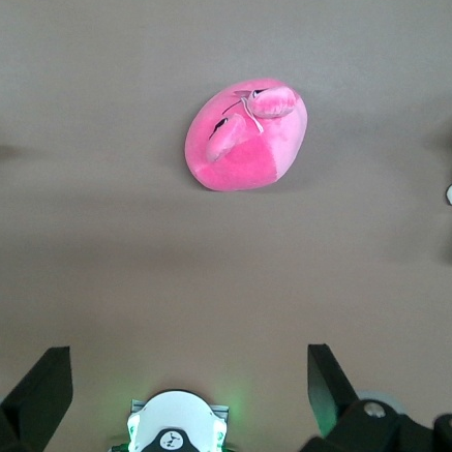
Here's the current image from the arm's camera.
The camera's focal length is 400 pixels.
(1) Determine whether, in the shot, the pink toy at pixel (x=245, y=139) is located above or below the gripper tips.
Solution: In the shot, the pink toy at pixel (x=245, y=139) is above the gripper tips.
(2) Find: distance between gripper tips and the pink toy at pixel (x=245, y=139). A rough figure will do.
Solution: Close to 15 inches.
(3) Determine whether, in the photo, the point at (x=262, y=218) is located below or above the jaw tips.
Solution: In the photo, the point at (x=262, y=218) is above the jaw tips.
